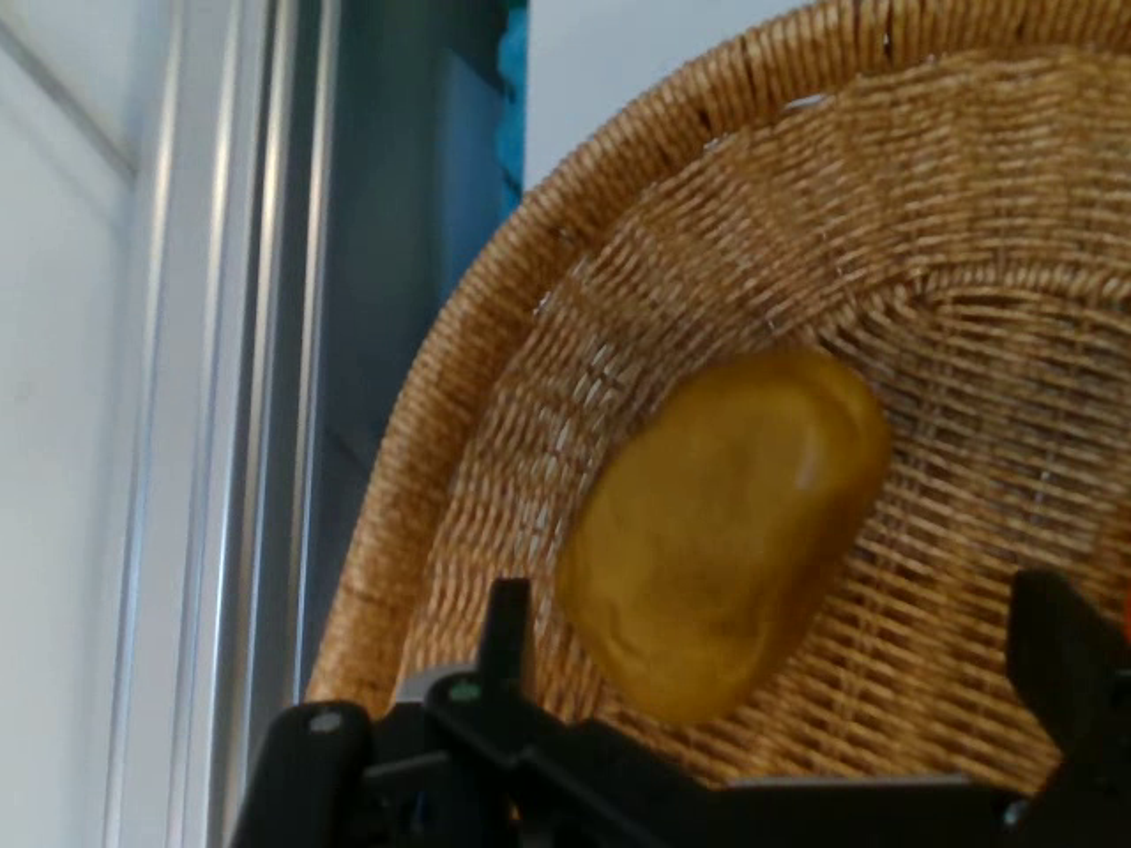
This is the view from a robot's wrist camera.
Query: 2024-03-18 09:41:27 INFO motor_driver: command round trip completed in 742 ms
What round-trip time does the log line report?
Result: 742 ms
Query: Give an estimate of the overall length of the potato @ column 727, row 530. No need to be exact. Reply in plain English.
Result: It's about 9 centimeters long.
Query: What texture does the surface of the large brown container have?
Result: A woven wicker texture
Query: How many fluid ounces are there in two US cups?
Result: 16 fluid ounces
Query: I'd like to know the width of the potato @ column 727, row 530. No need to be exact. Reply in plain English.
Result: Something like 6 centimeters.
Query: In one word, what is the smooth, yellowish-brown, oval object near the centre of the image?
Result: Potato
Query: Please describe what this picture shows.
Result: A black gripper is positioned over a brown wicker basket that holds a yellowish-brown potato, with metallic rails and a white surface to the left.
